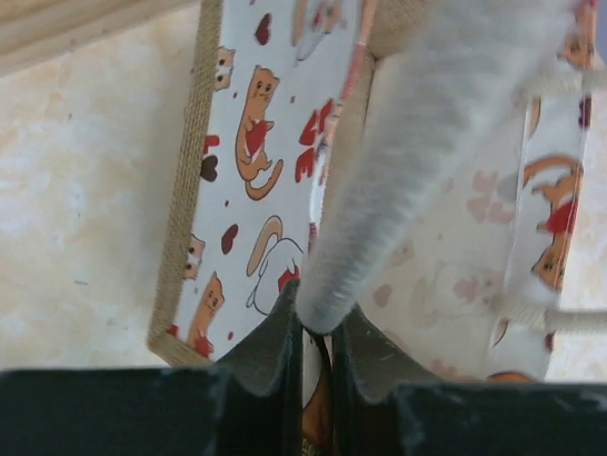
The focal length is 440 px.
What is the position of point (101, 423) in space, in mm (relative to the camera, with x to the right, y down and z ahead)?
(-15, 14, 32)

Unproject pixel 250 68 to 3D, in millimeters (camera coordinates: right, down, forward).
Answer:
(-25, -75, 206)

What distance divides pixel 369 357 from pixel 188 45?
0.304 meters

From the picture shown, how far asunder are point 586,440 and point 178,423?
30 mm

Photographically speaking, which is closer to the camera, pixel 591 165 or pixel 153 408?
pixel 153 408

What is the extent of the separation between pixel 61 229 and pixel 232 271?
149 millimetres

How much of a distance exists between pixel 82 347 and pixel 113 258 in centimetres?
5.8

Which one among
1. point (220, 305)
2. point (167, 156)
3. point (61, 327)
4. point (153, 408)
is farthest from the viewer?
point (167, 156)

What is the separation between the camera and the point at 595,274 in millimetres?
395

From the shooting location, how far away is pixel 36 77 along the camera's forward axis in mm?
291

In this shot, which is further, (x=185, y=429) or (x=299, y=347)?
(x=299, y=347)

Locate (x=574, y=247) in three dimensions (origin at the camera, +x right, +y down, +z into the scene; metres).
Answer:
(0.252, 0.018, 0.393)

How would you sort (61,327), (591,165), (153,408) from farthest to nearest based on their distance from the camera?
(591,165) > (61,327) > (153,408)

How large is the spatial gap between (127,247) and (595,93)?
1.510ft

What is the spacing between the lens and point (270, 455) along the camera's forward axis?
6.2 cm

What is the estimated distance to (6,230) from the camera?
271 millimetres

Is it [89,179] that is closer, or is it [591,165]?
[89,179]

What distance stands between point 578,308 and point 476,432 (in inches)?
16.84

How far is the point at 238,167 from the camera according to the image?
20.2cm

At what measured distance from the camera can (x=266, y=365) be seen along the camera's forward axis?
0.080 meters

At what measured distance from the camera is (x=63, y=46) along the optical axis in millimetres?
290

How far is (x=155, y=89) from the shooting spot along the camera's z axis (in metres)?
0.311

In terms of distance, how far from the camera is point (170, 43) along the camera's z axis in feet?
1.049
